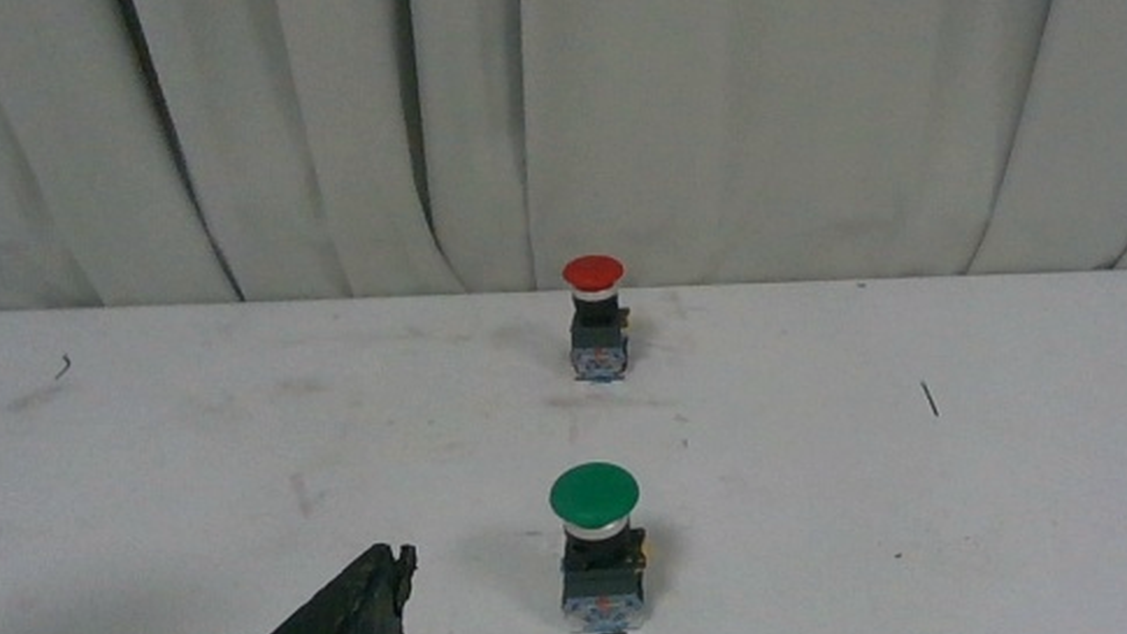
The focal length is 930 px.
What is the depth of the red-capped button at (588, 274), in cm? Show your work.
Real size: about 3.7 cm
Edges: (563, 274), (621, 274)
Apparent size = 621 - 563 = 58 px
Depth = focal length * real size / apparent size = 930 * 3.7 / 58 = 59.3 cm
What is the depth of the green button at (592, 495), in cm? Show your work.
Real size: about 3.7 cm
Edges: (551, 495), (637, 495)
Apparent size = 637 - 551 = 86 px
Depth = focal length * real size / apparent size = 930 * 3.7 / 86 = 40.0 cm
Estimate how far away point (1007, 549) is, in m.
0.469
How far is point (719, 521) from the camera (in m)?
0.490
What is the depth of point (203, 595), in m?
0.455
